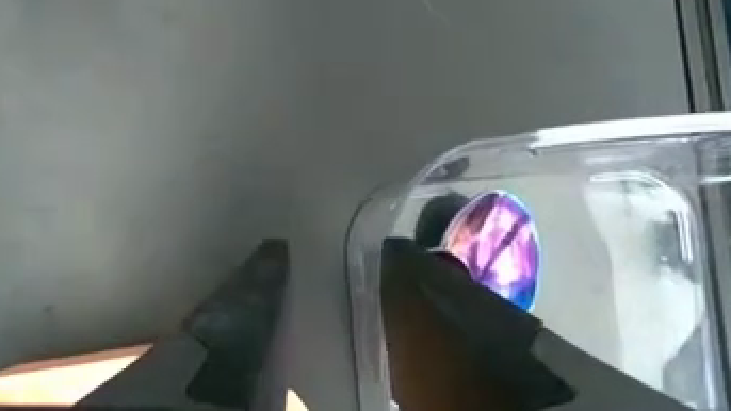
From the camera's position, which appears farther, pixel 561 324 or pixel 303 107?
pixel 561 324

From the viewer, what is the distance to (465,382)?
7.4 centimetres

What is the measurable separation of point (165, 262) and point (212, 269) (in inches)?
0.75

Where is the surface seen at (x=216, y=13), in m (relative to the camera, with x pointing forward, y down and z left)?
(0.274, -0.079, 0.062)

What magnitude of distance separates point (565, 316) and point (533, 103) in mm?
91

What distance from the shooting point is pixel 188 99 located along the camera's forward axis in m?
0.27

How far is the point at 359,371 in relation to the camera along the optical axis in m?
0.29

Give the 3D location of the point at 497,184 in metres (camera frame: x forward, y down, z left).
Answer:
(0.301, -0.010, -0.054)

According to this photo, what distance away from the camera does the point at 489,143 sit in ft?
0.94

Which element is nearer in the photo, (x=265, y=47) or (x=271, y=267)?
(x=271, y=267)

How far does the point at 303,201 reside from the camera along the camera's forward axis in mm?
284

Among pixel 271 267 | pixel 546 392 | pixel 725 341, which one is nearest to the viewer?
pixel 546 392

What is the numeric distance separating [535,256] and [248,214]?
0.11 m

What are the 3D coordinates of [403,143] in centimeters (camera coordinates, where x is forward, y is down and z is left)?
(29.3, -2.6, -1.5)

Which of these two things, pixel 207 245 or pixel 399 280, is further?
pixel 207 245

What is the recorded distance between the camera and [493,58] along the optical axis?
300 millimetres

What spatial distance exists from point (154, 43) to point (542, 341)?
0.23 m

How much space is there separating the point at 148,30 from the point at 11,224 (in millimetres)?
95

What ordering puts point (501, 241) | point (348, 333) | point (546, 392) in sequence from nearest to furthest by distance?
point (546, 392) < point (501, 241) < point (348, 333)

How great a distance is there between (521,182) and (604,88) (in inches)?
2.21

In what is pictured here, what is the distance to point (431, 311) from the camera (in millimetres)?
83

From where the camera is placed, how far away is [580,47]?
309mm

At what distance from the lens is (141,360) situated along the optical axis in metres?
0.07
